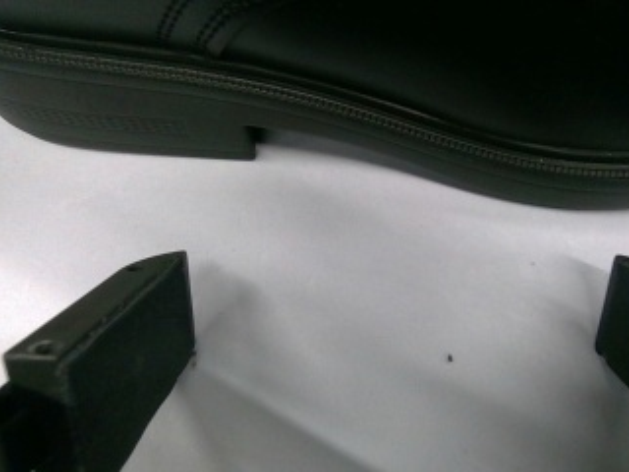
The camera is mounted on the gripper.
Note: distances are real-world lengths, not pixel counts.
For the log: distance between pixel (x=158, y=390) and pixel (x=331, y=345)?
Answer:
Roughly 4.0 centimeters.
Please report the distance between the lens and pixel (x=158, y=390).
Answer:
It's about 7.1 centimeters away.
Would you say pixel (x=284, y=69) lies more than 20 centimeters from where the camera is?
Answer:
No
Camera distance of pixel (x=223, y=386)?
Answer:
Roughly 9.7 centimeters from the viewpoint.
